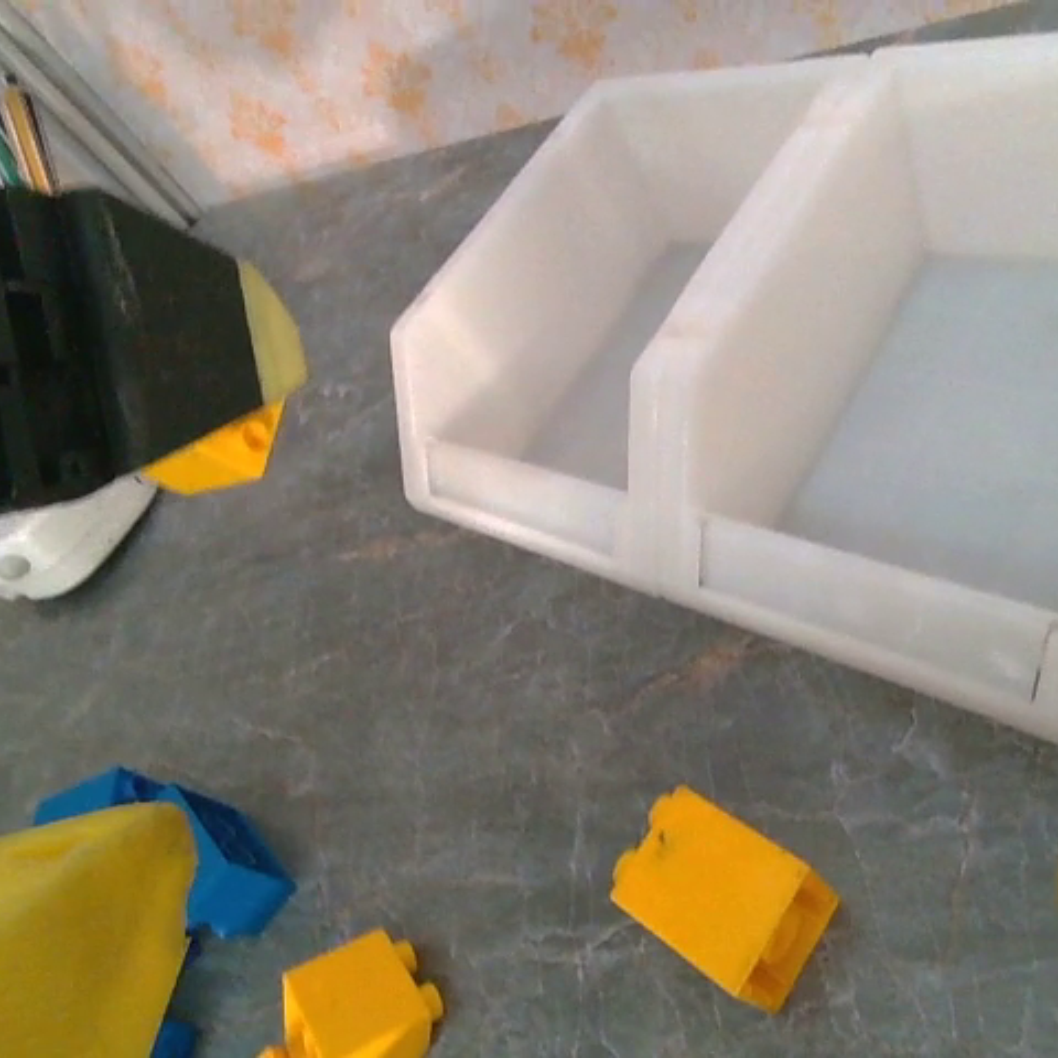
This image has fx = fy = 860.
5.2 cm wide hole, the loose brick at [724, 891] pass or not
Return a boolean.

True

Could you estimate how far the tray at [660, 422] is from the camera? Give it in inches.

9.3 in

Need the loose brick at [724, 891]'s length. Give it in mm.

49 mm

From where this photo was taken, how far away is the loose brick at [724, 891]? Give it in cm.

19.5 cm

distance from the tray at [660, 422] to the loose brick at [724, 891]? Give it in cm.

11.9 cm

